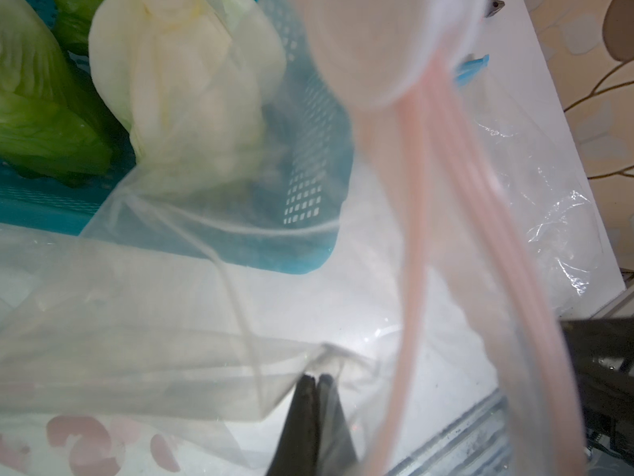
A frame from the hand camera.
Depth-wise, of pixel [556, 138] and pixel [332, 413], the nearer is pixel [332, 413].
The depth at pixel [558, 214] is 0.443m.
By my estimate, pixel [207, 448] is 0.261m from the camera.
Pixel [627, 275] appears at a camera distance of 0.515m.
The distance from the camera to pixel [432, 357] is 0.347m.
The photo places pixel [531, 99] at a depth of 0.456m.
